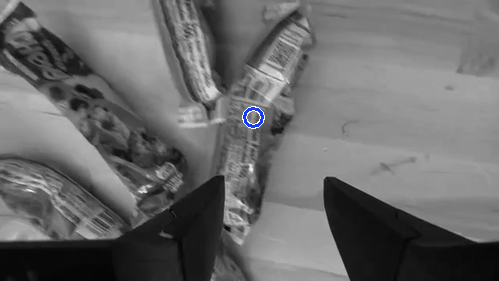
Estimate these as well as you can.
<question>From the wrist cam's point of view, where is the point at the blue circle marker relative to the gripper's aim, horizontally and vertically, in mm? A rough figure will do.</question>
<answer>The in-plane displacement between the gripper axis and the point at the blue circle marker amounts to 9 millimeters to the left and 25 millimeters up.</answer>
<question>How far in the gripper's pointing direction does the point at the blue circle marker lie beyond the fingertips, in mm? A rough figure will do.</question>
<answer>The fingertips would draw level with the point at the blue circle marker after a forward move of 25 millimeters.</answer>
